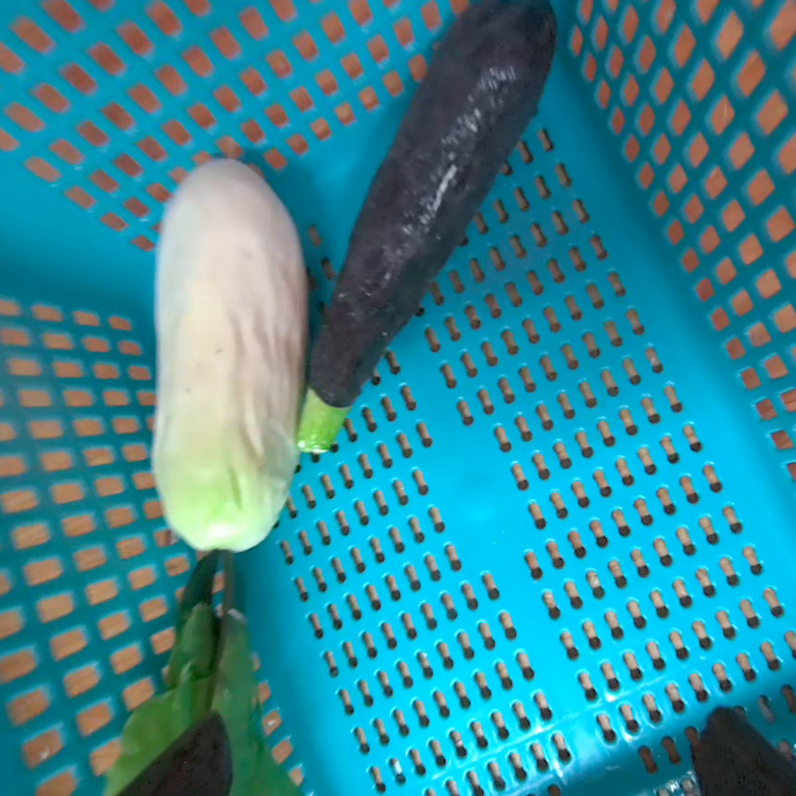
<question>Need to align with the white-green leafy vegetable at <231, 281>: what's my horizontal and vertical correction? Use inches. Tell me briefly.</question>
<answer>The offset is 3.1 inches left and 2.0 inches up.</answer>
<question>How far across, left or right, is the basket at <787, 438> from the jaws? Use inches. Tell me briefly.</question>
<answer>4.4 inches right.</answer>
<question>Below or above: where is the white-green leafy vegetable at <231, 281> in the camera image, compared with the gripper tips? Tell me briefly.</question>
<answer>The white-green leafy vegetable at <231, 281> appears above the gripper tips in the camera image.</answer>
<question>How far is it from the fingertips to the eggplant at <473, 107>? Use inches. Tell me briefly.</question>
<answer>6.7 inches away.</answer>
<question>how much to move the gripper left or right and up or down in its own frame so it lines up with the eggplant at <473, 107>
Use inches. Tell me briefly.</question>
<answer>The gripper should go 0.2 inches right and 3.9 inches up.</answer>
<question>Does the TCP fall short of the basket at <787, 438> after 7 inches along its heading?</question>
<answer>Nope</answer>
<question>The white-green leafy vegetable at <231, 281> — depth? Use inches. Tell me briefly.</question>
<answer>It's 7.0 inches away.</answer>
